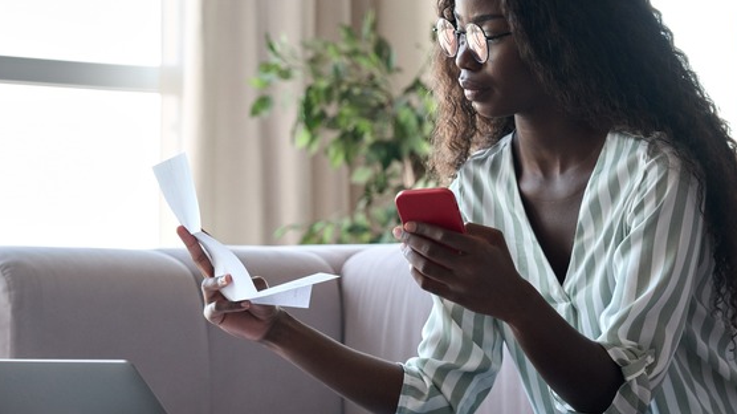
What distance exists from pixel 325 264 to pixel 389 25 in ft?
6.52

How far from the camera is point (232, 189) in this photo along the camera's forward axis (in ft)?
13.9

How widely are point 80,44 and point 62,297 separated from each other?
203 cm

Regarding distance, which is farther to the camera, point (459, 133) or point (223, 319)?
point (459, 133)

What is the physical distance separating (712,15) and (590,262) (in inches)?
92.6

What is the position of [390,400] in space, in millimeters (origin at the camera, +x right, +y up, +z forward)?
(26, -230, 1627)

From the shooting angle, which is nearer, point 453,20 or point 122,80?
point 453,20

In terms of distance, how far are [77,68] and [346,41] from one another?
32.1 inches

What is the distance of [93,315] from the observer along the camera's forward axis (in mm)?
2238

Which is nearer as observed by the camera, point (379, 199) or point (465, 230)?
point (465, 230)

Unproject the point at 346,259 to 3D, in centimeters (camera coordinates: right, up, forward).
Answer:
(-5, -11, 287)

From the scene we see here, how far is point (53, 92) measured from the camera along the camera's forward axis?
13.3ft

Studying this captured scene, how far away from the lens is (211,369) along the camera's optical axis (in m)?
2.46

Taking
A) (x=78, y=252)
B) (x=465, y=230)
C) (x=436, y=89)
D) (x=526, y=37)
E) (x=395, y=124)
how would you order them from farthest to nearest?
(x=395, y=124) > (x=78, y=252) > (x=436, y=89) > (x=526, y=37) > (x=465, y=230)

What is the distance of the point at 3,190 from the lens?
3936 millimetres

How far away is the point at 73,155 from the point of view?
4.06m

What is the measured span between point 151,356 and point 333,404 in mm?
489

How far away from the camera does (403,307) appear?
8.62 feet

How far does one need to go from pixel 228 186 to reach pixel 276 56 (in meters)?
0.54

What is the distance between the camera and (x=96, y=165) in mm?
4090

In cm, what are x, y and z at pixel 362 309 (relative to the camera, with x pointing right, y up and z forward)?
(-1, -20, 272)

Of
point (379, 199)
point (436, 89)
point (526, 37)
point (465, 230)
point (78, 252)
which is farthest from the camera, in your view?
point (379, 199)

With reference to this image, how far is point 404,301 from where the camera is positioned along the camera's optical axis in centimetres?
262
